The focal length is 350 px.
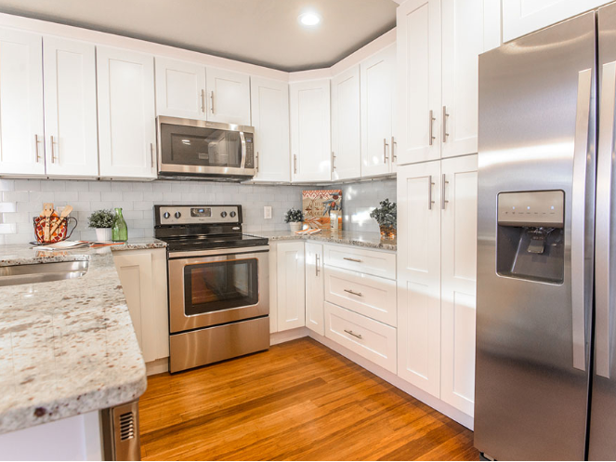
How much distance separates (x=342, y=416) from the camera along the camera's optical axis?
6.28 feet

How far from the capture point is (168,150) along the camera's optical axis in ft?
8.39

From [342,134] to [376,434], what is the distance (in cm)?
215

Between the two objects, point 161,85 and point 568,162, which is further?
point 161,85

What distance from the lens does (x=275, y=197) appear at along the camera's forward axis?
3.46 metres

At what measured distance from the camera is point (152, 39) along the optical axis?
8.65 feet

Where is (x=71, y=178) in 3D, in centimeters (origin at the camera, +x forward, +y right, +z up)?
(253, -170, 38)

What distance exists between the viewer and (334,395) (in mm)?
2134

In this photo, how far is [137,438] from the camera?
559 millimetres

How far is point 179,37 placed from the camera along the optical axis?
2591 millimetres

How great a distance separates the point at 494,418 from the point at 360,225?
196 cm

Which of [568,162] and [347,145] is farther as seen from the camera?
[347,145]

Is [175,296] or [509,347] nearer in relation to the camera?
[509,347]

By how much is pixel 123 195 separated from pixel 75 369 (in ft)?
8.52

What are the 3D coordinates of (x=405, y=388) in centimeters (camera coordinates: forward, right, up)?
(216, 60, -97)

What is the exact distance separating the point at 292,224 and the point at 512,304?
220 cm

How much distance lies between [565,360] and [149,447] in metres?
1.82

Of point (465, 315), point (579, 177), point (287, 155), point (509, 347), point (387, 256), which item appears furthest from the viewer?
point (287, 155)

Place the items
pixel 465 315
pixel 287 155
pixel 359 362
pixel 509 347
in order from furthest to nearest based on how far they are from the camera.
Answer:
1. pixel 287 155
2. pixel 359 362
3. pixel 465 315
4. pixel 509 347

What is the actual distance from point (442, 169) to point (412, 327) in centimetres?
90

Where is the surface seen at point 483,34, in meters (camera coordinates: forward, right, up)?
(1.54, 0.78, 0.87)

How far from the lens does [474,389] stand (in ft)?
5.27

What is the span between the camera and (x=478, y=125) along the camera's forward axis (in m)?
1.52
